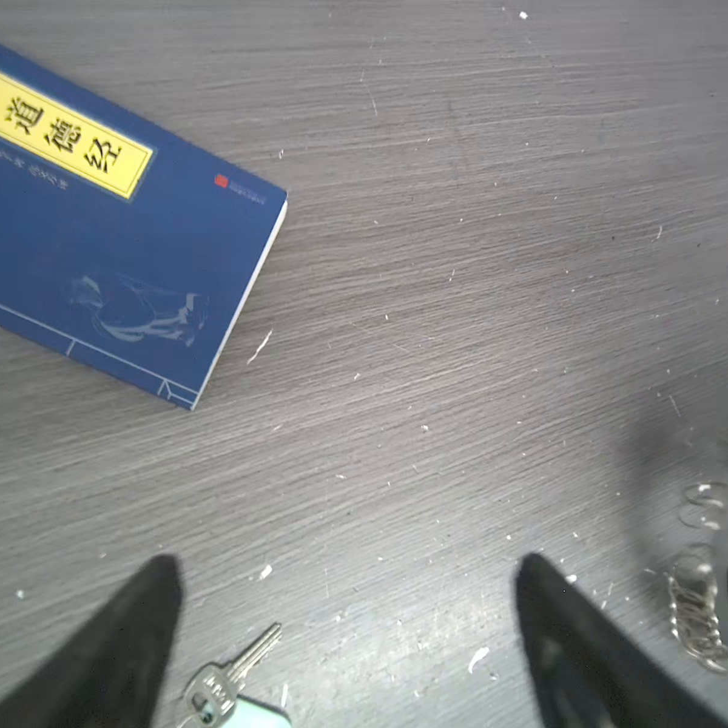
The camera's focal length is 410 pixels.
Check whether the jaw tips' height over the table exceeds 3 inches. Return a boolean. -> true
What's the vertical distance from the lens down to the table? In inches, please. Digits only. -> 9.6
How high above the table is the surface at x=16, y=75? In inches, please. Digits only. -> 0.7
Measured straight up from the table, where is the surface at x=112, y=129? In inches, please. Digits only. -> 0.7
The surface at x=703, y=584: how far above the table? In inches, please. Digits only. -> 0.8
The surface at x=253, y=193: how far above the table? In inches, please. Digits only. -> 0.9
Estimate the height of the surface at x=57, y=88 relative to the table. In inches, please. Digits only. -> 0.7
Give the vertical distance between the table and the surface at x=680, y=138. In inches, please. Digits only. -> 0.0
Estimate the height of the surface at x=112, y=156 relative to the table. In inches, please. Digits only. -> 0.7
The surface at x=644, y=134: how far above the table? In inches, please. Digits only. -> 0.0
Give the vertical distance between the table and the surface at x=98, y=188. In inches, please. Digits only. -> 0.6
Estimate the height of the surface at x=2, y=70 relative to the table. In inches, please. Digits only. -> 0.7
